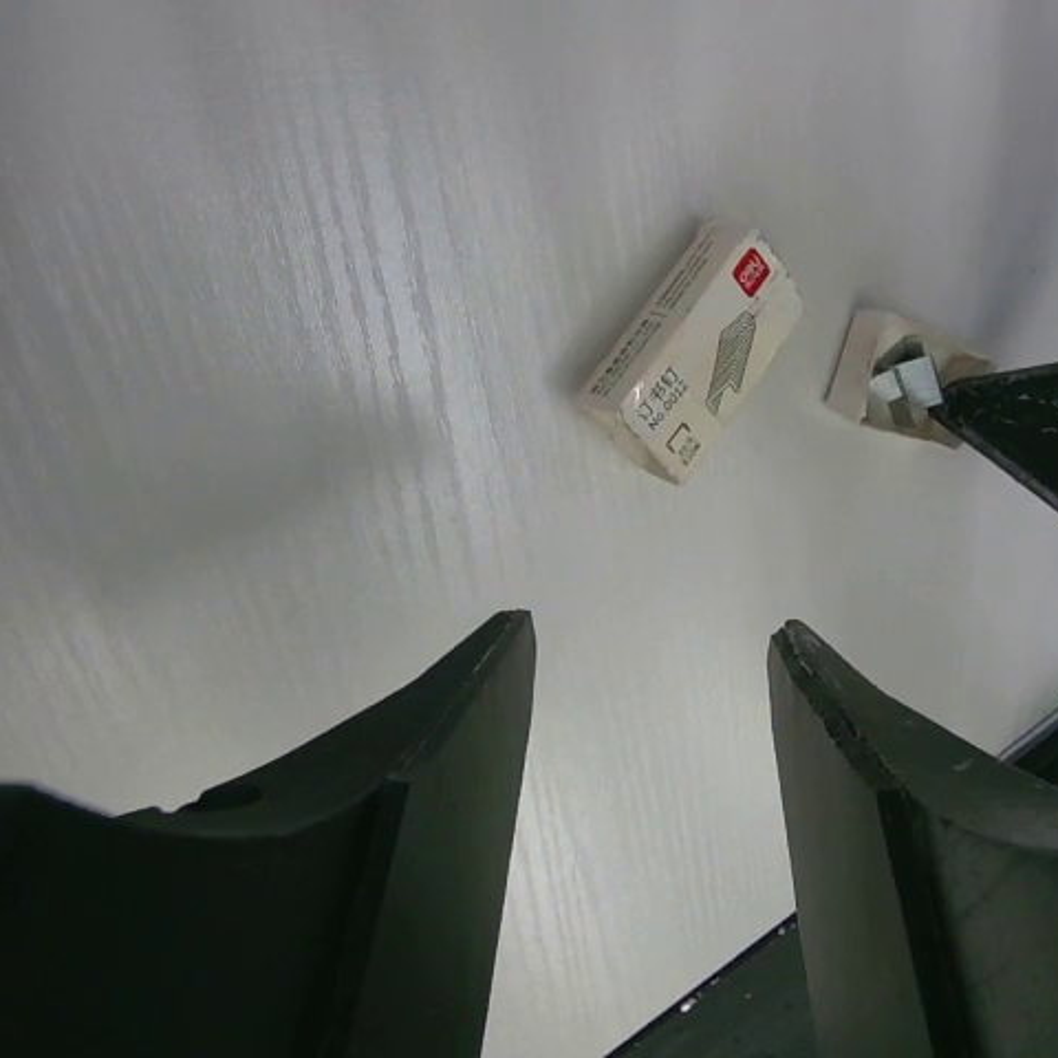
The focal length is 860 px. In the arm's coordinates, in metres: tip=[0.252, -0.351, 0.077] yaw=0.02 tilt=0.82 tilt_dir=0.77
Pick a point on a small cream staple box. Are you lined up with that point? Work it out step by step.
Small cream staple box: pixel (697, 351)
Going straight down, the gripper lands at: (484, 544)
Offset right in the image ~ 0.045 m
Offset up in the image ~ 0.041 m
Image right, in the arm's axes = (cos(yaw), sin(yaw)) = (cos(0.02), sin(0.02)) = (1.000, 0.020)
Image up, in the arm's axes = (-sin(yaw), cos(yaw)) = (-0.020, 1.000)
Move = offset right * image right + offset up * image up = 0.045 * (1.000, 0.020) + 0.041 * (-0.020, 1.000) = (0.044, 0.042) m
New position = tip + move = (0.252, -0.351) + (0.044, 0.042) = (0.296, -0.309) m
Length of the move = sqrt(0.044**2 + 0.042**2) = 0.061 m
Lined up (within 0.02 m)? 0.061 >= 0.02, so no
